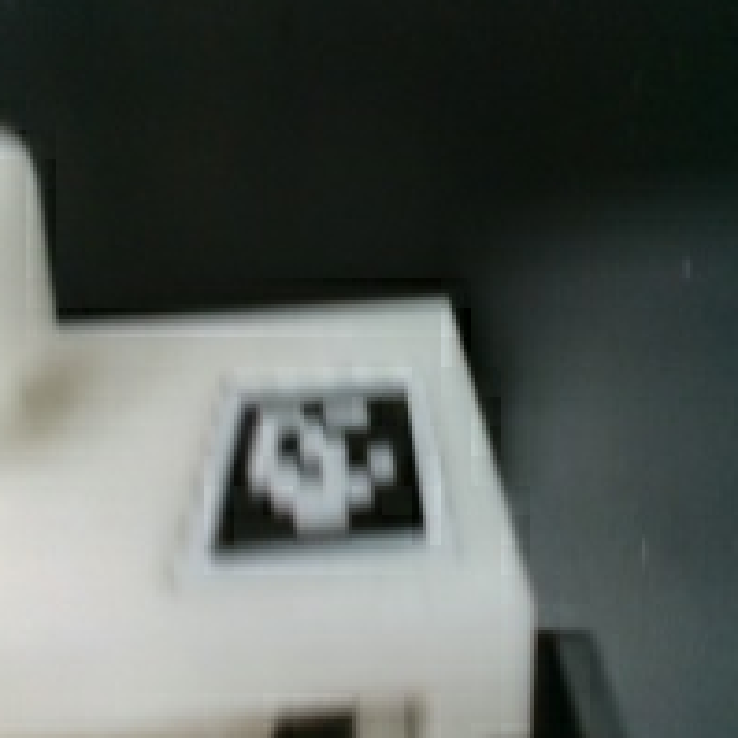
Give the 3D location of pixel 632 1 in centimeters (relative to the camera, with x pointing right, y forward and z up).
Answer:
(3.8, 8.4, 3.0)

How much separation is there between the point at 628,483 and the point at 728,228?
0.093 feet

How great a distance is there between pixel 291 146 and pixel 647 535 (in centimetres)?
7.2

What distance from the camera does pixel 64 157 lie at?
87 mm

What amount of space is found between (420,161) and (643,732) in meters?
0.077

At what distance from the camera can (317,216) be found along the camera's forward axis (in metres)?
0.090

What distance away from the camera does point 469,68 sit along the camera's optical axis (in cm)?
8.5

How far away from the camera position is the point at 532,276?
3.64 inches

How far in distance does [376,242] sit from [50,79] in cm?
4.8

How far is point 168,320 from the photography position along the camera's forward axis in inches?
3.58

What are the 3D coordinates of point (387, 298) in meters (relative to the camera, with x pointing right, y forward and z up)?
(0.003, 0.093, 0.006)

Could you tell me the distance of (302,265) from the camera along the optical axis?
0.091 m

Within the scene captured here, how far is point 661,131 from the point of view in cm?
8.8

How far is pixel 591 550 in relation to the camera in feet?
0.340

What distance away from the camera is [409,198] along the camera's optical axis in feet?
0.293

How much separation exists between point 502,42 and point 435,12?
0.033 feet

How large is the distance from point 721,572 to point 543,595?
0.033 m

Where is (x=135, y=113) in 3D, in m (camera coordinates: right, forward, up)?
(-0.034, 0.086, 0.021)
